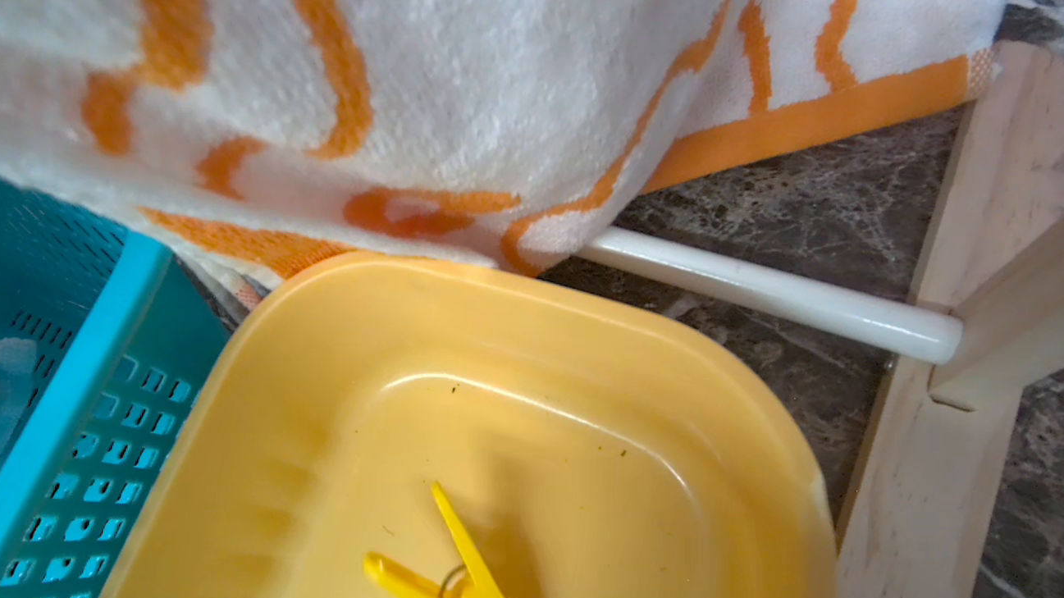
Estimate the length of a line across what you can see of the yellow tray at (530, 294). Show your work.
True span ≈ 16.9 cm
Edge pixels: (133, 533), (832, 533)
Apparent span = 832 − 133 = 699 px
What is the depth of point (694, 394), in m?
0.14
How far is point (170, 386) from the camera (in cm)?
16.4
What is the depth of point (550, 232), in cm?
16.4
